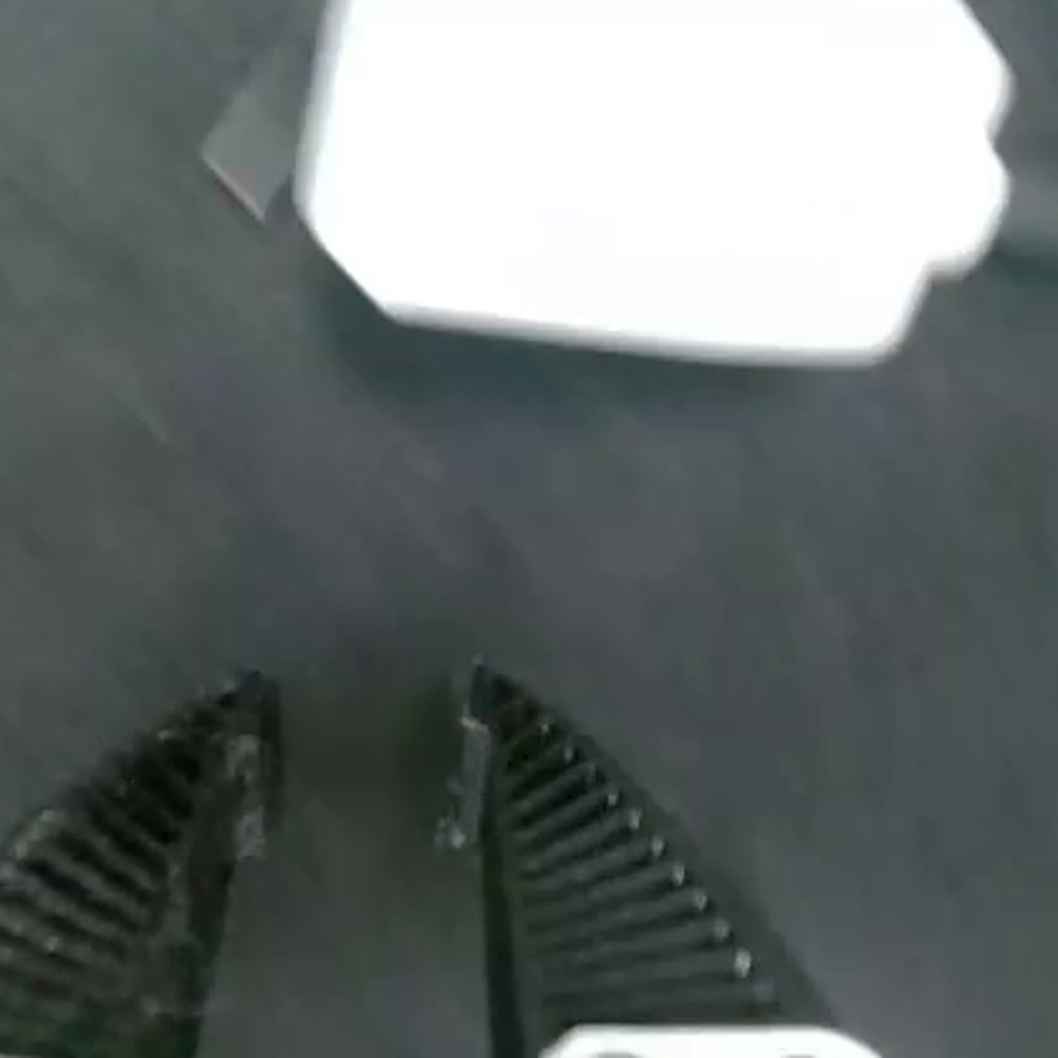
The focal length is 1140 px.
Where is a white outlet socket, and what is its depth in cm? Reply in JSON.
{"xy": [655, 157], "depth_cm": 10.8}
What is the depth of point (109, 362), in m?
0.119
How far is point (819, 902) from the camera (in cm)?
14.7
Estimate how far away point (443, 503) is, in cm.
12.5
